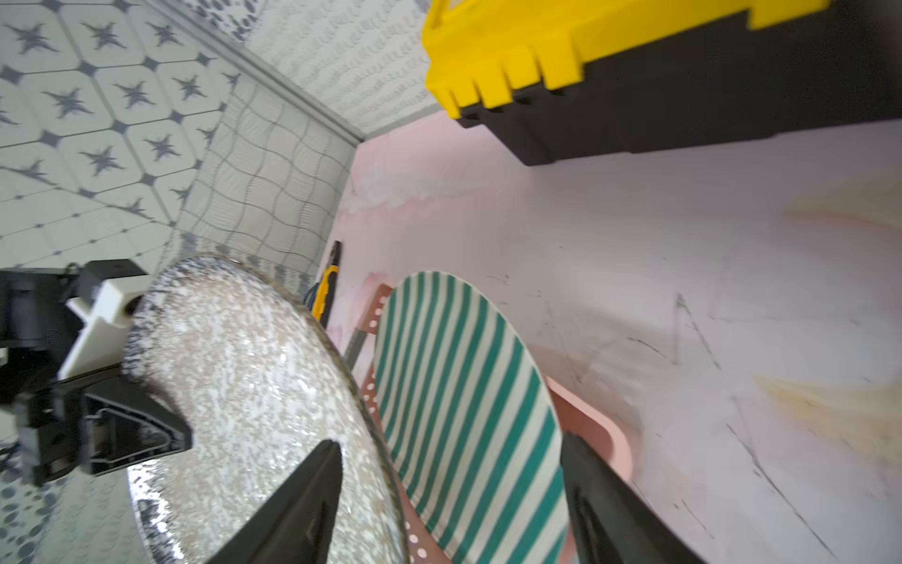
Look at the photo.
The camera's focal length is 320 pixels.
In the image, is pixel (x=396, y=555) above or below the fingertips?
Below
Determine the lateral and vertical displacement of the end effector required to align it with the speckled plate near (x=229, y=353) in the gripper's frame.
0.141 m to the left; 0.044 m down
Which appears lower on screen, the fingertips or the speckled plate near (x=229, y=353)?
The fingertips
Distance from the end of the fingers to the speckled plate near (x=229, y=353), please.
Approx. 0.177 m
